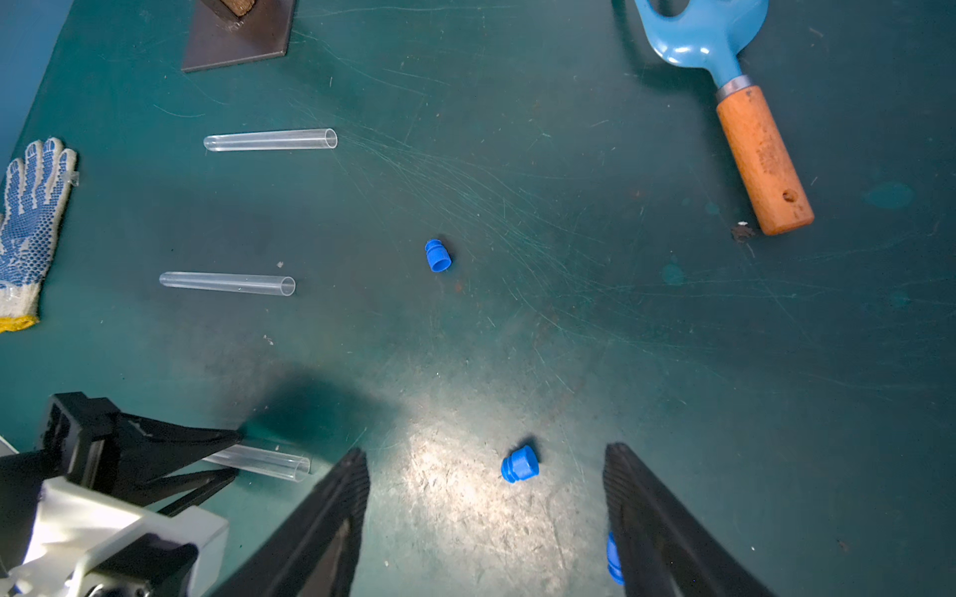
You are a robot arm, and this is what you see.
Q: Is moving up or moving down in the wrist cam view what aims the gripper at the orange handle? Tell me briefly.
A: I'd say up.
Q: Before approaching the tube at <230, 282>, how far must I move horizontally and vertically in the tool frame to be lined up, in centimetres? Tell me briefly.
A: The gripper should go 22.7 centimeters left and 5.0 centimeters down.
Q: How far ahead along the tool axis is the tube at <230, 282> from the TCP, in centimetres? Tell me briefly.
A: 20.5 centimeters ahead.
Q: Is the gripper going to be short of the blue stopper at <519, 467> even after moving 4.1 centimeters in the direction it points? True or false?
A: true
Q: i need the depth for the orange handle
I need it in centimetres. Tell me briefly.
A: The depth is 18.7 centimeters.
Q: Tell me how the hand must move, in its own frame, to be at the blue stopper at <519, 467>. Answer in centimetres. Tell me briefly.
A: You'd move 2.4 centimeters right, 10.0 centimeters down and 7.3 centimeters forward.
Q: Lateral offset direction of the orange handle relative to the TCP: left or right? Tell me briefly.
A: The orange handle? right.
